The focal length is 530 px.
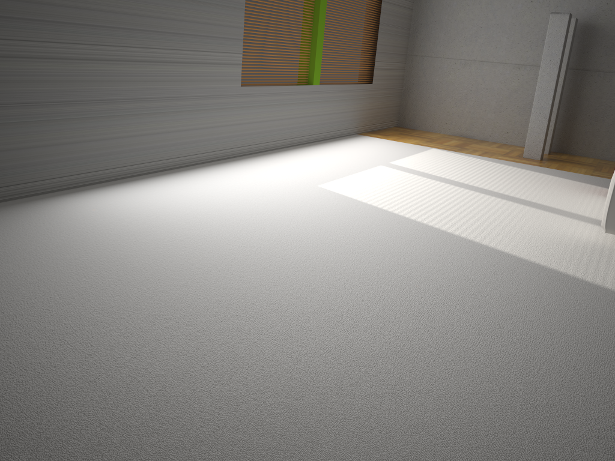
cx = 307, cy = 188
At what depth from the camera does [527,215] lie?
13.0 ft

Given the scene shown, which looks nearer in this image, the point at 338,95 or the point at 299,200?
the point at 299,200

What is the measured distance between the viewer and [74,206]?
326 cm

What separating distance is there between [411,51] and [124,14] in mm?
5192

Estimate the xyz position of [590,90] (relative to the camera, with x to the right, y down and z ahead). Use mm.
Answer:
(3615, -1240, 6778)

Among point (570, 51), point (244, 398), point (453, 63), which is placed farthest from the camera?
point (453, 63)

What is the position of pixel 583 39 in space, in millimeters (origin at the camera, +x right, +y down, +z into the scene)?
(3495, -1885, 6724)

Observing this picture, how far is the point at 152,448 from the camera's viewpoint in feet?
4.65

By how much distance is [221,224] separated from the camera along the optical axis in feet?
10.4

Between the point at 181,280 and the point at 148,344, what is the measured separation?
533 millimetres

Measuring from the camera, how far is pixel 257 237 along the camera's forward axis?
3025 millimetres

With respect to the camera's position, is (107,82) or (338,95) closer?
(107,82)

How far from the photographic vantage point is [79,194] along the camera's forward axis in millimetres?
3508

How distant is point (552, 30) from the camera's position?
6045 millimetres

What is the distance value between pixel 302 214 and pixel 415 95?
506 cm

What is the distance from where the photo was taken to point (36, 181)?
3387mm

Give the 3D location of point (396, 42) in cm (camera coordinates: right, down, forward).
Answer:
(126, -207, 757)

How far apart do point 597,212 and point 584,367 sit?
2598 millimetres

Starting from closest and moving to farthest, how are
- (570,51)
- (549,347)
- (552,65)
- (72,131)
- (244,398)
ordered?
(244,398)
(549,347)
(72,131)
(552,65)
(570,51)

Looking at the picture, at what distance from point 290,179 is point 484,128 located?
13.8 feet

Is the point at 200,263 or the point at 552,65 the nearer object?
the point at 200,263

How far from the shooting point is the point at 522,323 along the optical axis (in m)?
2.29

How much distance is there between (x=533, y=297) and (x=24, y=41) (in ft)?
10.3
